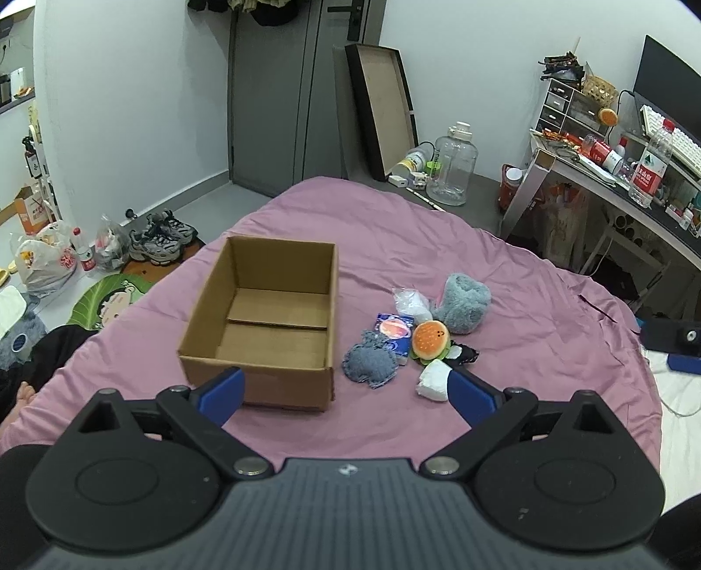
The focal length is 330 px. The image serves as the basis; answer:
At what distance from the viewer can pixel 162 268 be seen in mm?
1106

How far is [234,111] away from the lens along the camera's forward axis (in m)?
1.407

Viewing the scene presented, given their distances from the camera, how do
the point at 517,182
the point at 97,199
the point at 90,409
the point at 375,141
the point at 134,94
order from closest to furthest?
the point at 90,409, the point at 517,182, the point at 375,141, the point at 134,94, the point at 97,199

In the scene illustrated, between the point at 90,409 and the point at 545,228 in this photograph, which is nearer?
the point at 90,409

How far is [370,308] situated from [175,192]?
1.357m

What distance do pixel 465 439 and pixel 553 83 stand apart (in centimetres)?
99.4

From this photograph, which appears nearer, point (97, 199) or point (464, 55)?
point (464, 55)

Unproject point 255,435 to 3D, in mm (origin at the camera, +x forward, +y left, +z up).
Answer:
(317, 99, -155)

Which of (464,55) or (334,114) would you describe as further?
(334,114)

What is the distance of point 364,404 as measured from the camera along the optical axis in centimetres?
35.8

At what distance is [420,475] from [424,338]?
349 mm

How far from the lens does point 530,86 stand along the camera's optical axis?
2.537 ft

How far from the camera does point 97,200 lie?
1010 mm

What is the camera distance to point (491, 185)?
3.231ft

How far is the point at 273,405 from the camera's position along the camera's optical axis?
0.342m

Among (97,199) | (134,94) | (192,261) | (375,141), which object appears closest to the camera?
(192,261)

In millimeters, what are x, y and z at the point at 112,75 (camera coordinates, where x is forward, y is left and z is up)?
(782, 891, 820)

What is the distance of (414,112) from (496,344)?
0.941 meters

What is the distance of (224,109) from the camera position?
139.1 centimetres

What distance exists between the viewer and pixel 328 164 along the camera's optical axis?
4.410 feet

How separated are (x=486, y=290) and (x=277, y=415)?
0.326 metres

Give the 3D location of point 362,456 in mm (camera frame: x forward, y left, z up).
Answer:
(305, -16, -169)

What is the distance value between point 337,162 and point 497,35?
0.843m
